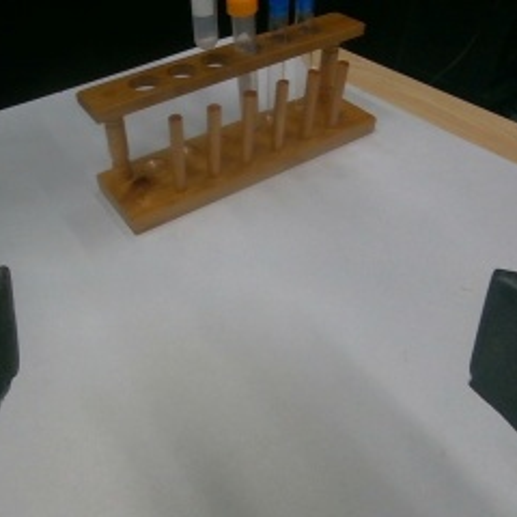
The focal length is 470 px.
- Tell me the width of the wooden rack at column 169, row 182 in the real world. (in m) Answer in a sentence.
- The width across the wooden rack at column 169, row 182 works out to 0.103 metres.
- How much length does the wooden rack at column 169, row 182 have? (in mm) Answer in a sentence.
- The length of the wooden rack at column 169, row 182 is about 194 millimetres.
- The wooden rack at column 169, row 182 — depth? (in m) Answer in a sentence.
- In this image, the depth of the wooden rack at column 169, row 182 is roughly 0.358 metres.
